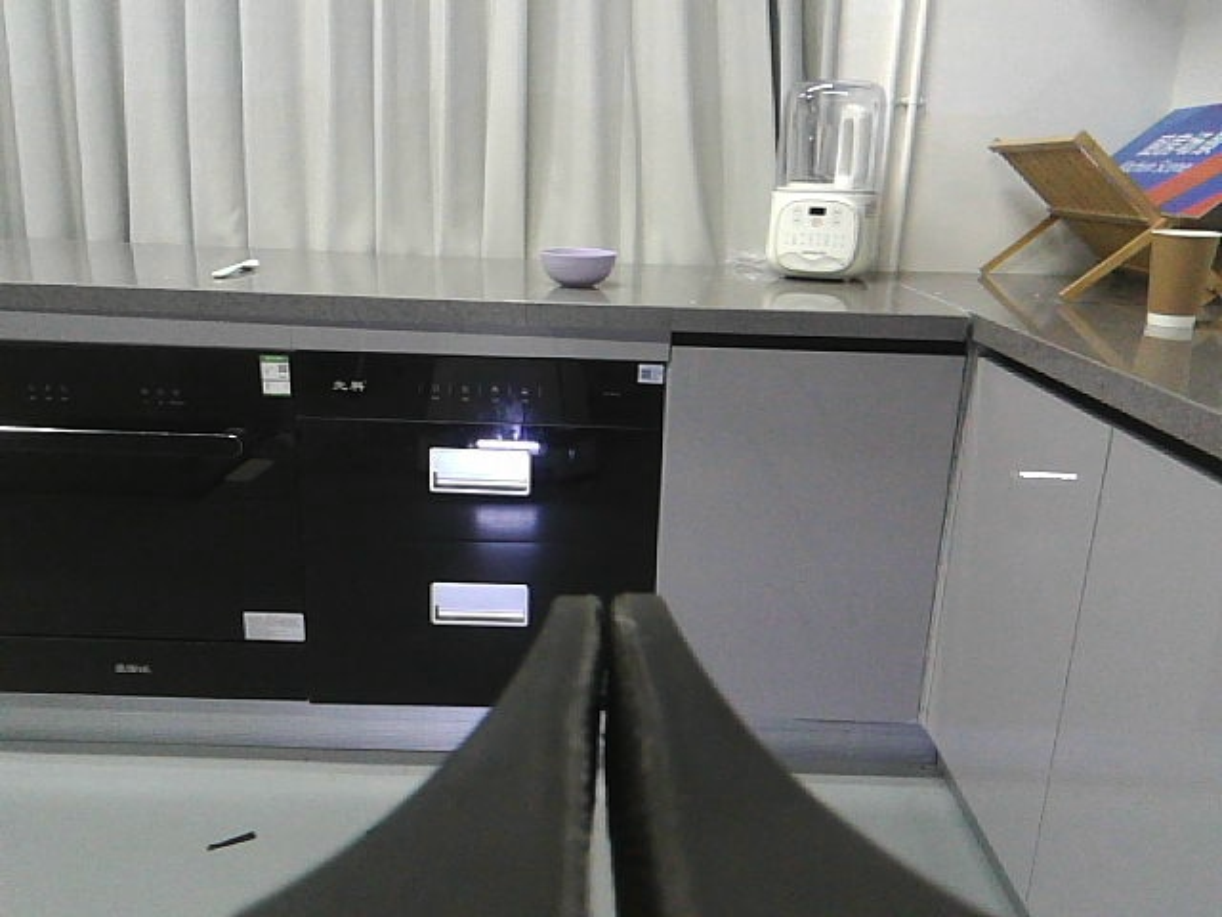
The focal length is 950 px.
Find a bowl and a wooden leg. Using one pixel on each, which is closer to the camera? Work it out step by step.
Bowl: pixel (569, 266), depth ≈ 157.8 cm
Wooden leg: pixel (1007, 253), depth ≈ 192.0 cm
Depths: 157.8 < 192.0
Answer: bowl
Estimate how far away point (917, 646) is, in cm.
155.1
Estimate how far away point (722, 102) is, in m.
1.883
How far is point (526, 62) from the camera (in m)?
1.900
